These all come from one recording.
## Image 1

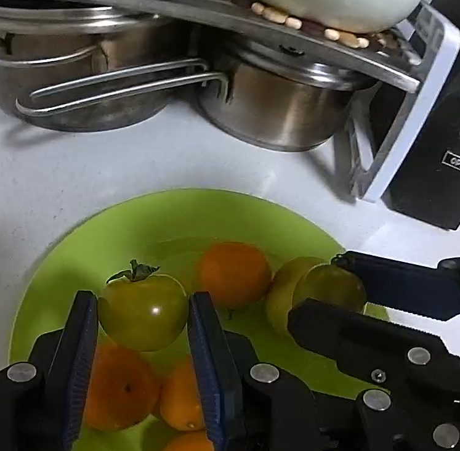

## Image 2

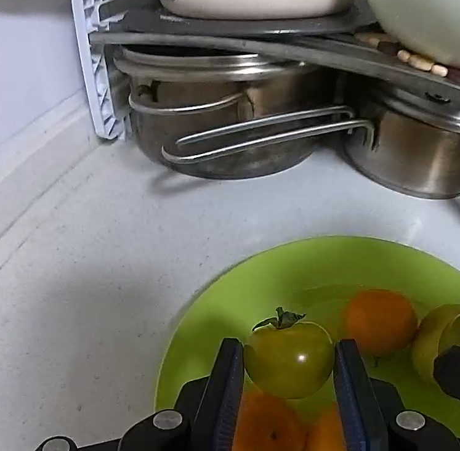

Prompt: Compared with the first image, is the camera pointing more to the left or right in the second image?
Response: left

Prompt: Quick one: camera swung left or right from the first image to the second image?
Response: left

